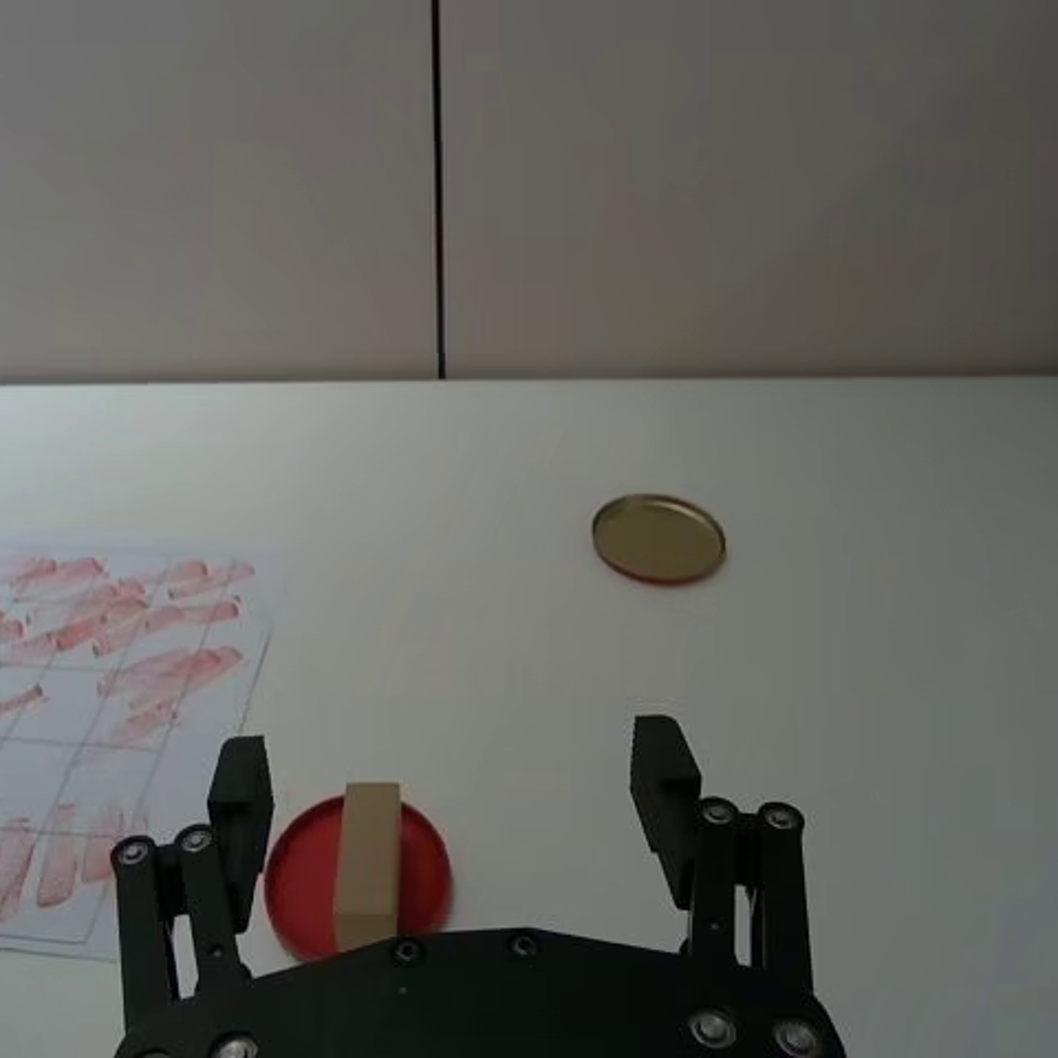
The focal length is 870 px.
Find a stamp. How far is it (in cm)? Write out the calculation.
Position in the image: (369, 862)
Endpoints: (339, 866), (398, 868)
Span in pixels = sqrt((398 - 339)^2 + (868 - 866)^2) = 59 px
Actual span: about 1.8 cm
Depth = focal length * actual span / span in pixels = 870 * 1.8 / 59 = 26.5 cm
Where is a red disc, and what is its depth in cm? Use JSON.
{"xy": [303, 880], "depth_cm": 30.3}
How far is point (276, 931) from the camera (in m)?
0.287
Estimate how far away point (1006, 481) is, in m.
0.473
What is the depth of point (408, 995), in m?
0.108
